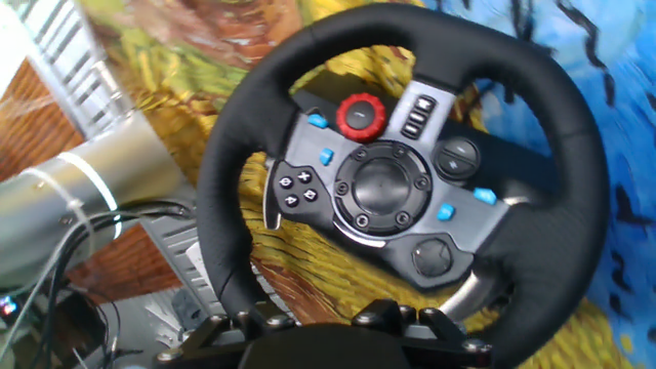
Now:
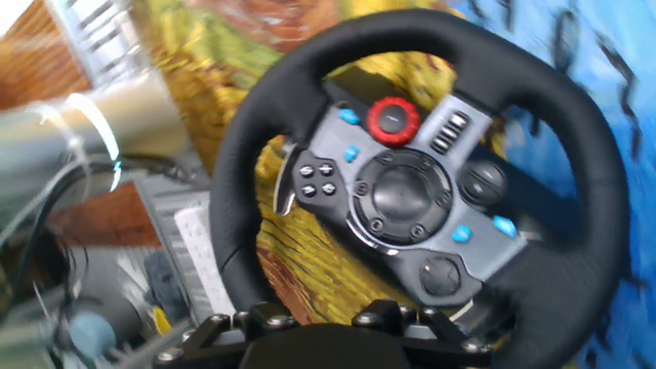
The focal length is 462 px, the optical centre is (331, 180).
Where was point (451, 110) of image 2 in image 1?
[416, 95]
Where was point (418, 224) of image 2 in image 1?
[402, 212]
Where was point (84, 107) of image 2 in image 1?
[77, 162]
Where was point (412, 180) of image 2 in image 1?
[389, 170]
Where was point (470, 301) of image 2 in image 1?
[471, 275]
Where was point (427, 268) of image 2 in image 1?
[418, 251]
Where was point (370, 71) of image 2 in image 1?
[340, 72]
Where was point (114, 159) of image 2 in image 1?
[113, 210]
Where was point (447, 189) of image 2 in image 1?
[423, 171]
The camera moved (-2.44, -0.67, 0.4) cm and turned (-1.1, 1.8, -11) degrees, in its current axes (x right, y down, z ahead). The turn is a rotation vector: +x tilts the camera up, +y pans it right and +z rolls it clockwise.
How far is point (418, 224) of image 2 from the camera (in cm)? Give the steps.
Match in image 1: (402, 212)
Lens distortion: small
Corrected for the turn = (402, 212) rotated by (1.1, -1.8, 11) degrees = (381, 215)
Disparity in x = 381 - 418 = -37 px
Pixels from centre = 381 - 331 = 50 px
Depth = (focal length · move right - pixels from centre · move ahead) / disparity = (462 · (-2.44) - 50 · 0.4) / (-37) = (-1127.28 - 20) / (-37) = -1147.28 / (-37) = 31.0 cm
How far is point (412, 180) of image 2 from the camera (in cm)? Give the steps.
Match in image 1: (389, 170)
Lens distortion: small
Corrected for the turn = (389, 170) rotated by (1.1, -1.8, 11) degrees = (376, 171)
Disparity in x = 376 - 412 = -36 px
Pixels from centre = 376 - 331 = 45 px
Depth = (focal length · move right - pixels from centre · move ahead) / disparity = (462 · (-2.44) - 45 · 0.4) / (-36) = (-1127.28 - 18) / (-36) = -1145.28 / (-36) = 31.8 cm
